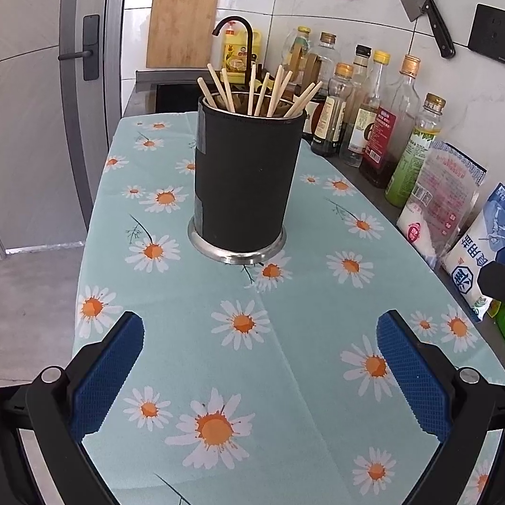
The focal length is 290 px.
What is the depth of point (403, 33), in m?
0.43
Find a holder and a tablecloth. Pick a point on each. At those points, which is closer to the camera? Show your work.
Holder: pixel (245, 181), depth ≈ 26.6 cm
Tablecloth: pixel (308, 366), depth ≈ 23.6 cm
Depths: 23.6 < 26.6
Closer to the camera: tablecloth
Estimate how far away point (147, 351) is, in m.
0.22
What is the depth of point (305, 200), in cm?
44.3
